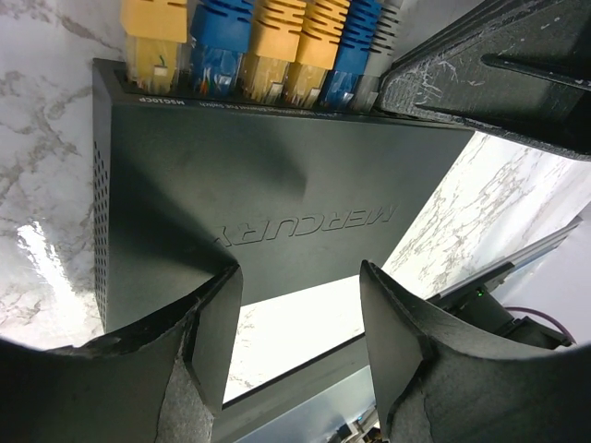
- Distance of the spot at [185, 157] from the lens? I need it in millimeters.
- About 100 mm
- From where this photo was taken, how far away is the spot at [497, 425]? I need it in millimeters.
- About 50 mm
- depth from camera for the spot at [333, 41]
I need it in millimeters.
- About 109 mm
- Distance of the spot at [370, 83] relative to the spot at [335, 375]? I need it in millimeters.
- About 406 mm
